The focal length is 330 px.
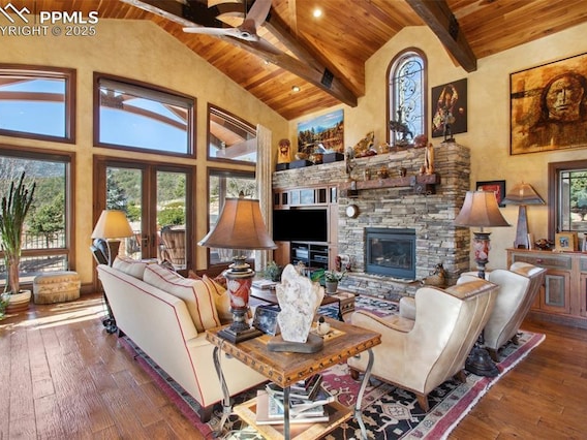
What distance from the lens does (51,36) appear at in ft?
18.6

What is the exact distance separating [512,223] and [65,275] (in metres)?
7.17

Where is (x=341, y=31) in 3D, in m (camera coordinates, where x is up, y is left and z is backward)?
(3.41, -0.87, -5.96)

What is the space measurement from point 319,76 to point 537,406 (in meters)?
5.69

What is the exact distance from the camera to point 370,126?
6.85 m

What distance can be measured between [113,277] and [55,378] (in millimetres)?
950

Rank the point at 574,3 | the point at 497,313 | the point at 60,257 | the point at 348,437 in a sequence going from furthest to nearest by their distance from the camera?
1. the point at 60,257
2. the point at 574,3
3. the point at 497,313
4. the point at 348,437

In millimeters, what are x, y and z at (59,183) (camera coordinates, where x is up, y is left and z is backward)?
(644, 4104, -5882)

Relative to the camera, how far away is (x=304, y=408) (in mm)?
1921

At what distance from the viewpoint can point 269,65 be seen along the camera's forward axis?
6964 mm

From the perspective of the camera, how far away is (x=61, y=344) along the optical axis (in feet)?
12.1

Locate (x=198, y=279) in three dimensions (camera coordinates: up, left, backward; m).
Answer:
(-0.46, 0.74, -2.59)

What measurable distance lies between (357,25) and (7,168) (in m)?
6.35

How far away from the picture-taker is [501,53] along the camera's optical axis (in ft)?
16.8

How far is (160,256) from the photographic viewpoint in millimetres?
6883

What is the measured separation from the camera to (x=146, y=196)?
22.0 feet

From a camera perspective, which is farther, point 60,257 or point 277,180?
point 277,180

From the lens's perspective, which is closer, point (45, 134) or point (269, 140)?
point (45, 134)

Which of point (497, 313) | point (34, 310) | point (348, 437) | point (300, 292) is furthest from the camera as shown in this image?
point (34, 310)

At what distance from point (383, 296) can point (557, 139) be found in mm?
3452

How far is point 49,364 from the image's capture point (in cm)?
322

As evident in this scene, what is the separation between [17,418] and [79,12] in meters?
6.26

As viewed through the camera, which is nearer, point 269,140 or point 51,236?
point 51,236
